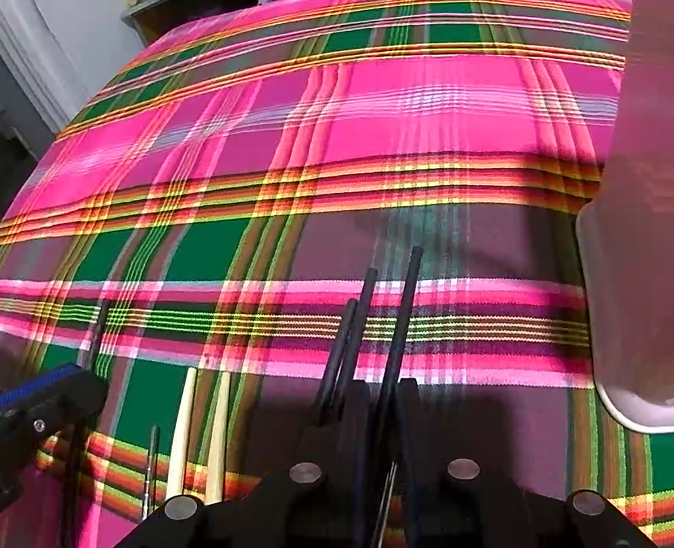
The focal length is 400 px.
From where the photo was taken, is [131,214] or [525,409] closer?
[525,409]

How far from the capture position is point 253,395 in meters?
0.14

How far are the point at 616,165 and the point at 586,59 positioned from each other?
6.55 inches

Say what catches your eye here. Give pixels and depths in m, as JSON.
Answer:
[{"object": "thin metal utensil", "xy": [152, 462], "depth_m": 0.132}]

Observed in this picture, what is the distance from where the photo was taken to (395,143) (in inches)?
7.50

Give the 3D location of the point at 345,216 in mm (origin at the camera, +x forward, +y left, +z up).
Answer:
(173, -3, 25)

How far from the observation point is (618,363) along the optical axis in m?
0.10

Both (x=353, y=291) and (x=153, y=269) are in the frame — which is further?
(x=153, y=269)

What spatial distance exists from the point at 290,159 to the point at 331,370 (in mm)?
119

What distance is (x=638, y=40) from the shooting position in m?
0.07

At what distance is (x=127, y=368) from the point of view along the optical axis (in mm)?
159

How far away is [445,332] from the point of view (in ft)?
0.43

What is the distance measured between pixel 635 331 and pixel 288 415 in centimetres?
11.4

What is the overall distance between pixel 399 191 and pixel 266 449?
118 millimetres

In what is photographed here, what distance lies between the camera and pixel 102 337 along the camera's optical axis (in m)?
0.17

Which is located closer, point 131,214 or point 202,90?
point 131,214

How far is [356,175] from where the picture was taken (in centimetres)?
18.5

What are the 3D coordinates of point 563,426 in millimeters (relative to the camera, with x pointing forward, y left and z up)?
(103, -69, -47)
